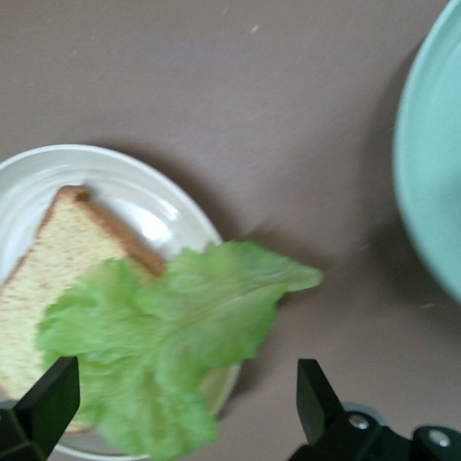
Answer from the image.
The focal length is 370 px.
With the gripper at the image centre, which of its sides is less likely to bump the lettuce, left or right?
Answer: Right.
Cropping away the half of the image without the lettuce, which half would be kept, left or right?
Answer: Left.
